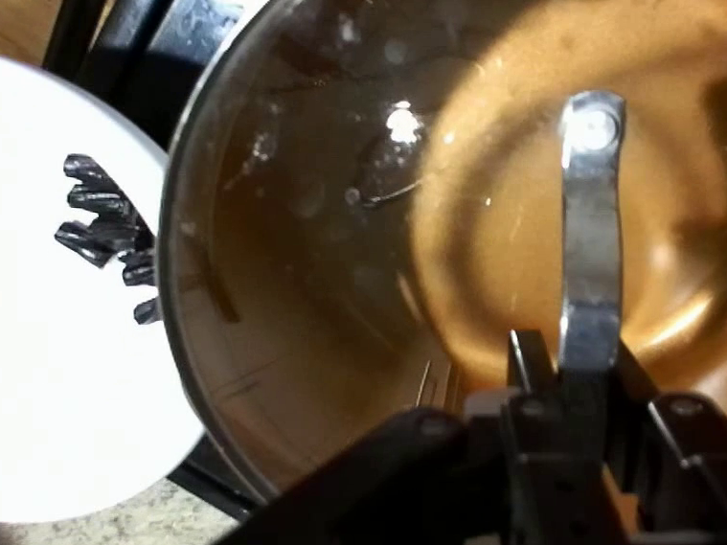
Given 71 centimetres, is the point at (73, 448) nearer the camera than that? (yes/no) Yes
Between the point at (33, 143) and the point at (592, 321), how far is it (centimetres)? 43.1 centimetres
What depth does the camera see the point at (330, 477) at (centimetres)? 10.6 centimetres
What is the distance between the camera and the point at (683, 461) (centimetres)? 10.5 centimetres
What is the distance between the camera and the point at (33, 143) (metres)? 0.477 metres
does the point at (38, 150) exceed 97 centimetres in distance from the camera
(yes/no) No
